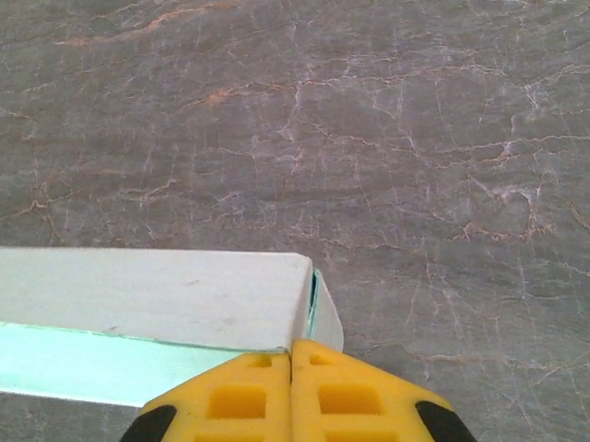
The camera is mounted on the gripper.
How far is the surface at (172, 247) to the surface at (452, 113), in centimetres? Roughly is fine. 19 cm
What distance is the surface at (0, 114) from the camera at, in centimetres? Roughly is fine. 32 cm
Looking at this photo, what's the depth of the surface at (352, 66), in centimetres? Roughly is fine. 27 cm
